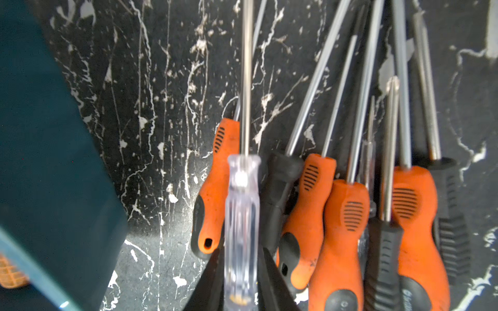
Which side of the frame, left or right, holds the orange gridded handle near (414, 192)? Answer in JSON.
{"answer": "right"}

Suppose I mirror this picture across its horizontal axis. Would the orange gridded handle near (414, 192) then appear on the left or right? Answer in JSON.
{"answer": "right"}

